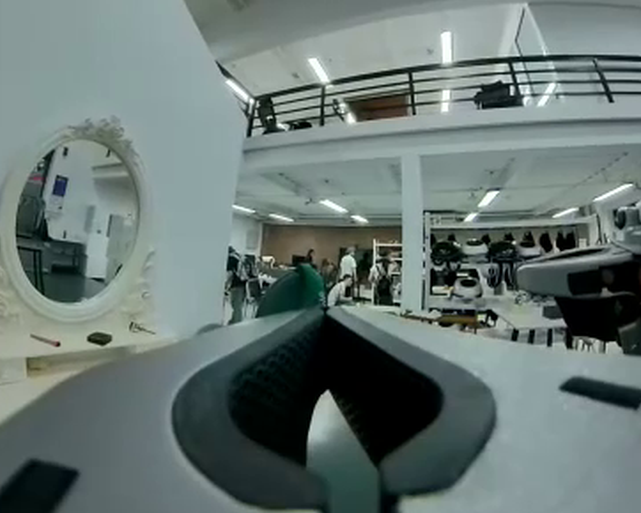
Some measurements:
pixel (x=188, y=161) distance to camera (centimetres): 112.7
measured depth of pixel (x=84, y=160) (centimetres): 70.8
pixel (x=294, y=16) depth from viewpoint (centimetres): 333.4
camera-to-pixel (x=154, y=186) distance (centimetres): 98.2
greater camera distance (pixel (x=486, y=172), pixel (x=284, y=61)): pixel (x=284, y=61)
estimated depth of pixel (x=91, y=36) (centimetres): 53.9
